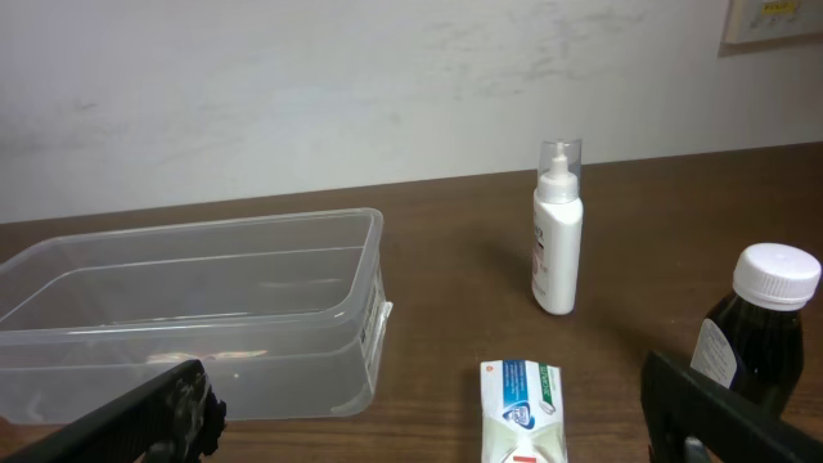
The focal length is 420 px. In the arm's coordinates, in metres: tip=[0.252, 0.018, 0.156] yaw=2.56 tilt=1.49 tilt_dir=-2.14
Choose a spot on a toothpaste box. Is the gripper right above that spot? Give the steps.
Toothpaste box: pixel (522, 410)
Going straight down, the gripper lands: below the image
Offset right in the image ≈ 0.046 m
Offset up in the image ≈ 0.090 m
Image right, in the arm's axes = (cos(yaw), sin(yaw)) = (cos(2.56), sin(2.56)) = (-0.836, 0.549)
Image up, in the arm's axes = (-sin(yaw), cos(yaw)) = (-0.549, -0.836)
Move = offset right × image right + offset up × image up = 0.046 × (-0.836, 0.549) + 0.090 × (-0.549, -0.836) = (-0.088, -0.050) m
New position = tip + move = (0.252, 0.018) + (-0.088, -0.050) = (0.164, -0.032) m
Distance to move = √((-0.088)² + (-0.050)²) = 0.101 m
Lined up (within 0.02 m)? 0.101 ≥ 0.02, so no
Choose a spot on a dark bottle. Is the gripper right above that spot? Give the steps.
Dark bottle: pixel (754, 327)
Going straight down, the gripper lands: below the image
Offset right in the image ≈ 0.162 m
Offset up in the image ≈ 0.092 m
Image right, in the arm's axes = (cos(yaw), sin(yaw)) = (cos(2.56), sin(2.56)) = (-0.836, 0.549)
Image up, in the arm's axes = (-sin(yaw), cos(yaw)) = (-0.549, -0.836)
Move = offset right × image right + offset up × image up = 0.162 × (-0.836, 0.549) + 0.092 × (-0.549, -0.836) = (-0.186, 0.012) m
New position = tip + move = (0.252, 0.018) + (-0.186, 0.012) = (0.066, 0.030) m
Distance to move = √((-0.186)² + 0.012²) = 0.186 m
Lined up (within 0.02 m)? 0.186 ≥ 0.02, so no
